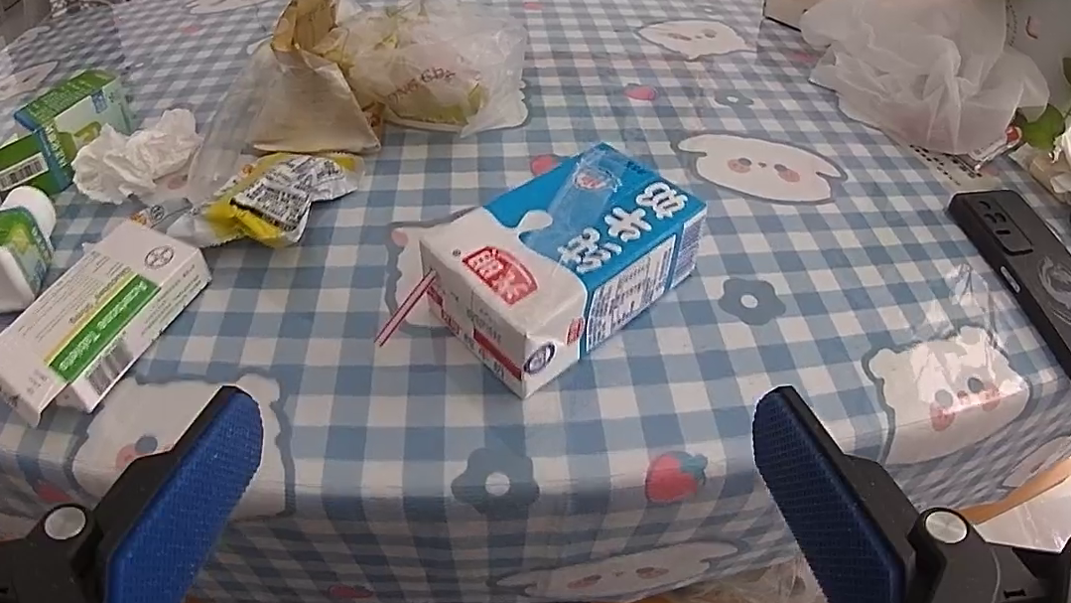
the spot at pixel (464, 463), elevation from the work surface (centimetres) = 0.0
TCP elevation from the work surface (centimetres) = 9.1
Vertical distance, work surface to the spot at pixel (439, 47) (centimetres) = 5.6
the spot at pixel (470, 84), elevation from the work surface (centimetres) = 3.9
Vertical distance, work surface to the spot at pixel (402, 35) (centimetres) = 5.9
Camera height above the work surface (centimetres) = 20.2
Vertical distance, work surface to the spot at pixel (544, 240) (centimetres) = 4.1
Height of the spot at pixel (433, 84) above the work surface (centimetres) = 4.0
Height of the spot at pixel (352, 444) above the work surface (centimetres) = 0.0
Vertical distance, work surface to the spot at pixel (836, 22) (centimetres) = 4.4
